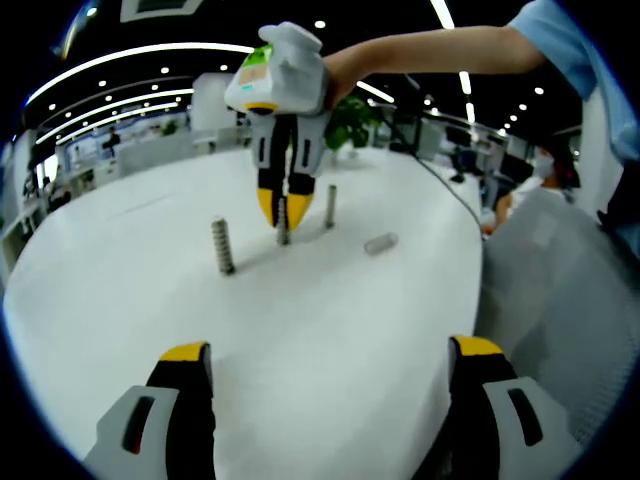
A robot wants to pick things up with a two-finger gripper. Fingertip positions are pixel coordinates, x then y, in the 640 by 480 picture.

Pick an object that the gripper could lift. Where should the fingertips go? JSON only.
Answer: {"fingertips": [[370, 238], [393, 252]]}

